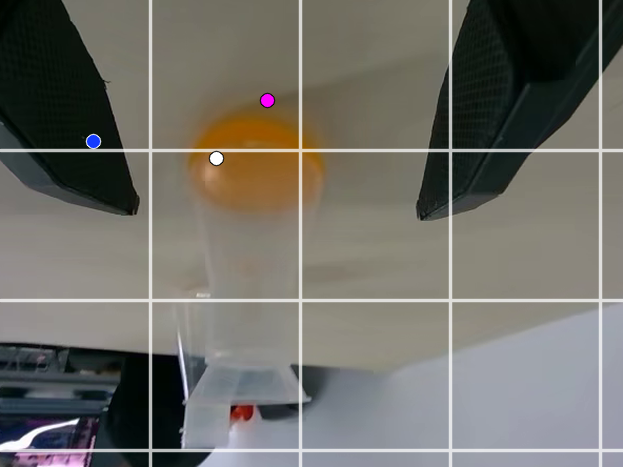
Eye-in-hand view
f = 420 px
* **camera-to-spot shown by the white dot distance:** 9.3 in
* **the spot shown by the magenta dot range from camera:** 8.7 in
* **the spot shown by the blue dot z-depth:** 3.2 in
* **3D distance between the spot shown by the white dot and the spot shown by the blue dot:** 6.2 in
